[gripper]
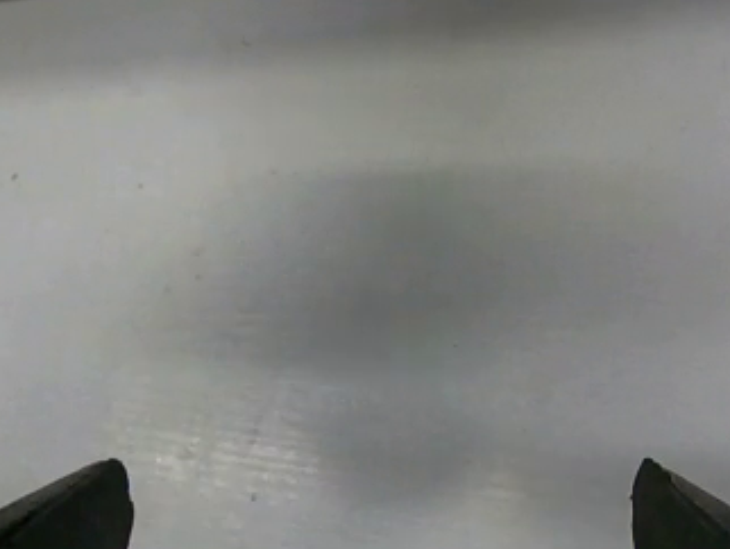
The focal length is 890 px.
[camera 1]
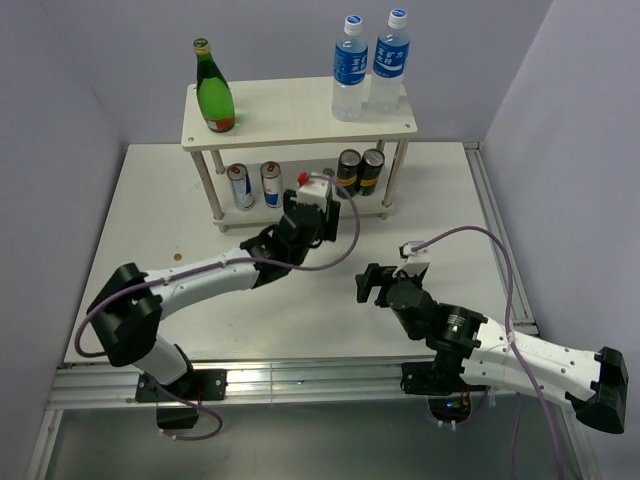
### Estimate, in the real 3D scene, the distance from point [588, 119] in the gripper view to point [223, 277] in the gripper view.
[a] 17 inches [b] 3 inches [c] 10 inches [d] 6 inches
[d]

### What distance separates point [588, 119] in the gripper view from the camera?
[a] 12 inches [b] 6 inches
[a]

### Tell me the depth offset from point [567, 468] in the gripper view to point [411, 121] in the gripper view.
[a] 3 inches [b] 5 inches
[a]

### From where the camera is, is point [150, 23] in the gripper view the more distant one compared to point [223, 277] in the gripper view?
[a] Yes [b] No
[a]

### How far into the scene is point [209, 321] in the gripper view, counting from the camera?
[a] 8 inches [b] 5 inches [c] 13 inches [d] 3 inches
[c]

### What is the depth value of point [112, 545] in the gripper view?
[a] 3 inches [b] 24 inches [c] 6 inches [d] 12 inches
[c]

